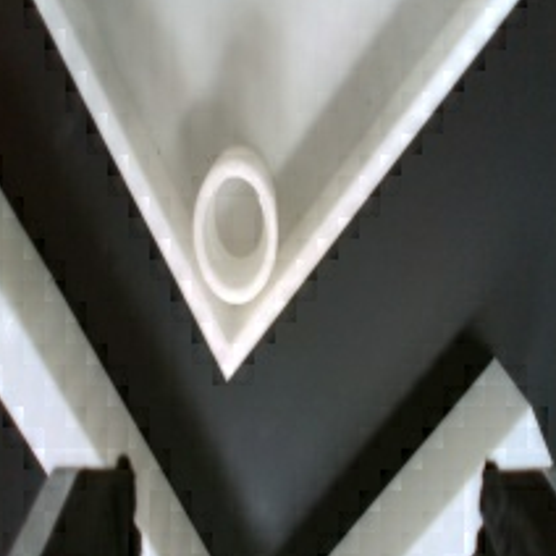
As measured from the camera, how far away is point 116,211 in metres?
0.183

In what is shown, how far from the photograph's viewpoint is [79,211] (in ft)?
0.597

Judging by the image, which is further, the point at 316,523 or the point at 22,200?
the point at 316,523

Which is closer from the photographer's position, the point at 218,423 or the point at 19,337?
the point at 19,337

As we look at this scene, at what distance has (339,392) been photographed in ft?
0.664

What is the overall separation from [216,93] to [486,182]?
0.122 m

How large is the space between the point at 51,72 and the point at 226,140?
0.073 m

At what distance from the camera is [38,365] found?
0.549 feet

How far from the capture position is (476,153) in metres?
0.185

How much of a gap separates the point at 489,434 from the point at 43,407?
19.0 cm

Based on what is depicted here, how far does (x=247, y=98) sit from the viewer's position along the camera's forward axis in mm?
175

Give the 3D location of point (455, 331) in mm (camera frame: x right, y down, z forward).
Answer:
(85, 15, 199)

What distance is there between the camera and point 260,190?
15.6 cm

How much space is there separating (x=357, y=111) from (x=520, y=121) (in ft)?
0.243

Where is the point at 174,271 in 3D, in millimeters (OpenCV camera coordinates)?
(-39, -1, 156)

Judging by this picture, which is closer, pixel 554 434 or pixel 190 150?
pixel 190 150

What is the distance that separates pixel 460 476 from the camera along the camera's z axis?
0.603 ft

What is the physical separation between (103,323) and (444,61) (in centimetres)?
15.6

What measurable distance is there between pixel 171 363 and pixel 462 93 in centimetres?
14.8

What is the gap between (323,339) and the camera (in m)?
0.197

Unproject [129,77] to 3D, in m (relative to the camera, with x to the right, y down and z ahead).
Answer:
(-0.061, -0.047, 0.172)
